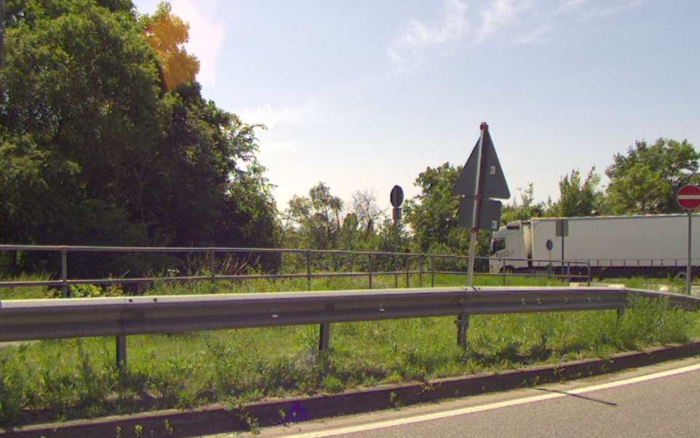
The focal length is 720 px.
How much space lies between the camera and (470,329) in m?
9.03

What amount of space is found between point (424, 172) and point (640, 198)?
19049mm

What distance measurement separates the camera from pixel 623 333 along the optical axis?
32.1 ft

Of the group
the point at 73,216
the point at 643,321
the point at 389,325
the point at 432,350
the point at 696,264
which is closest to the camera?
the point at 432,350

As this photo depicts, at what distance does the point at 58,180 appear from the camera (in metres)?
21.6

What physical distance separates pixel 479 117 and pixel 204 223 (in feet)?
66.9

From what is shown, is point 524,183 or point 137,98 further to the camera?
point 524,183

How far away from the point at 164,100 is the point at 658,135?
150 feet

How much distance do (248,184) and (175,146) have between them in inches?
274

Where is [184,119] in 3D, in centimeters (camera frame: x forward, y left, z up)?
(2761, 645, 374)

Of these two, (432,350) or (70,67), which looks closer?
(432,350)

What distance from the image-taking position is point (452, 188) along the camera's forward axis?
859 centimetres

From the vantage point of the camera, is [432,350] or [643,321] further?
[643,321]

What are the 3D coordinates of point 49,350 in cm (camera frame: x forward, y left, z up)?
(675, 293, -123)

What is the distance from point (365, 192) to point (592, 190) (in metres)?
27.8

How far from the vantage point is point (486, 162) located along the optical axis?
8256 mm

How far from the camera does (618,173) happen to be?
55.2 m

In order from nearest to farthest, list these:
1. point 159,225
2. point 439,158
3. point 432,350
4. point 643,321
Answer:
point 432,350 → point 643,321 → point 159,225 → point 439,158

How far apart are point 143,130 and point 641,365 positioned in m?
19.5

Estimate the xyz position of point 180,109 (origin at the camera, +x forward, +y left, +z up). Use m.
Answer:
(27.96, 6.71, 4.14)

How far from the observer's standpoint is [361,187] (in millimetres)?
75177

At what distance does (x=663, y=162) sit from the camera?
57.2m

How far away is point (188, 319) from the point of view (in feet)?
19.7
